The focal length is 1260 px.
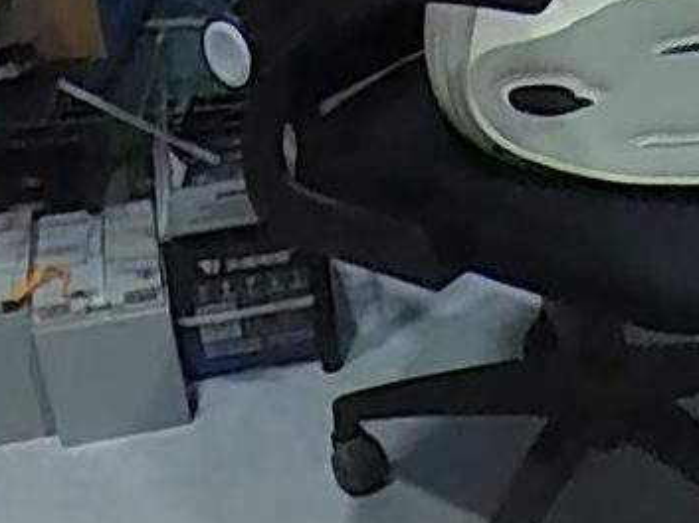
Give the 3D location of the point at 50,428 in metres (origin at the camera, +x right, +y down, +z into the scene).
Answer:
(-0.338, 0.189, 1.434)

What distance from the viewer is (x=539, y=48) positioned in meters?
1.18

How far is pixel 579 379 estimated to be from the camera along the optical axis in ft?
4.08

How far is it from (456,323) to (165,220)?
38.6 cm

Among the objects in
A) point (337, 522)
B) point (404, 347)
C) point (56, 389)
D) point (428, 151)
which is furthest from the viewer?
point (404, 347)

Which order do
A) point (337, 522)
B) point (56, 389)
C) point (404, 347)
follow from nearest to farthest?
1. point (337, 522)
2. point (56, 389)
3. point (404, 347)

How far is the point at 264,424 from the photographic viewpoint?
1.45m

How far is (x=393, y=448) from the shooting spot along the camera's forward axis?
128.8 centimetres

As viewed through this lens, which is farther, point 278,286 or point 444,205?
point 278,286

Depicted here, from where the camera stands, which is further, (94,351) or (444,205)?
(94,351)

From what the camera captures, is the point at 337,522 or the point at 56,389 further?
the point at 56,389

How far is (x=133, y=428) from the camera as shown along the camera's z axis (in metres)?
1.45

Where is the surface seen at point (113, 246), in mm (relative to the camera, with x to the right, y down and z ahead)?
(-273, -17, 1469)

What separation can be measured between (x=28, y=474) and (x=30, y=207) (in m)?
0.36

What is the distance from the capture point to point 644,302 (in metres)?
0.99

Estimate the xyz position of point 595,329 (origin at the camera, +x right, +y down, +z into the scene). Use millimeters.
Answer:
(249, 69, 1274)

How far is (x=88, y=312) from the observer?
53.74 inches

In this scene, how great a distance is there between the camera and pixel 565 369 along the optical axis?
4.132 ft

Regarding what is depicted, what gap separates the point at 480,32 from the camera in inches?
45.14

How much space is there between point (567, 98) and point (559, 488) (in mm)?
375

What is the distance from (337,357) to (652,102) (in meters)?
0.59

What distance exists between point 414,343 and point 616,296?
0.61 metres

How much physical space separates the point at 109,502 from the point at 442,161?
0.59 metres
